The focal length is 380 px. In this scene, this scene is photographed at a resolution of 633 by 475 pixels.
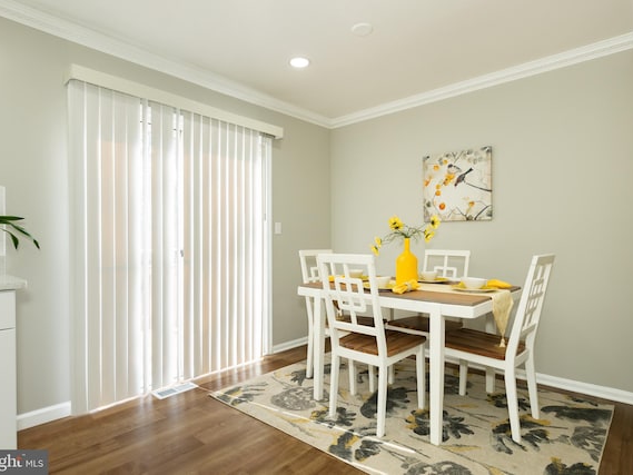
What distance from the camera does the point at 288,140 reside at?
4.06 m

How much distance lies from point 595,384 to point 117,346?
11.3 feet

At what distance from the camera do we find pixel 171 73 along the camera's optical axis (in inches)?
121

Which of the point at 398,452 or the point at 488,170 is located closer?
the point at 398,452

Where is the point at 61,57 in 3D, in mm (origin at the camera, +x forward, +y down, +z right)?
(2521, -1165, -1644)

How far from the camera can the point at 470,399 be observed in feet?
8.67

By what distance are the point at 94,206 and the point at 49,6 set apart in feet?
3.97

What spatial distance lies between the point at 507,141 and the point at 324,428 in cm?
264

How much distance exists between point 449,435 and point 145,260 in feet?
7.71

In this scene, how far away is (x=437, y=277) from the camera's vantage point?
119 inches

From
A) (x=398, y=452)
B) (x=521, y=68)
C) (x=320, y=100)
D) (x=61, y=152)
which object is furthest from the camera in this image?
(x=320, y=100)

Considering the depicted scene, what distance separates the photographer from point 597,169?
274 cm

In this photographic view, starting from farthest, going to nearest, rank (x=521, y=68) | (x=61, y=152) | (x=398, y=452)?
(x=521, y=68) > (x=61, y=152) > (x=398, y=452)

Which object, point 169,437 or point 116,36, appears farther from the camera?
point 116,36

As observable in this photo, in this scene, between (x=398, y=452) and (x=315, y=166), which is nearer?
(x=398, y=452)

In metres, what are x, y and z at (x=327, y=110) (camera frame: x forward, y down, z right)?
(4.20, -1.39, 0.13)

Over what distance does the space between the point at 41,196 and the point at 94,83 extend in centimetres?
79

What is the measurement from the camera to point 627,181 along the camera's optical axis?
2619 mm

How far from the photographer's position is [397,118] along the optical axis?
3931 millimetres

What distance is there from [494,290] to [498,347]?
1.13 feet

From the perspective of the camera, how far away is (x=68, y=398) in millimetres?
2531

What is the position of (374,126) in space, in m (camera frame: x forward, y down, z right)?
(4.14, -1.21, 0.63)

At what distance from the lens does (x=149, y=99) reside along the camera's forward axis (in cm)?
282
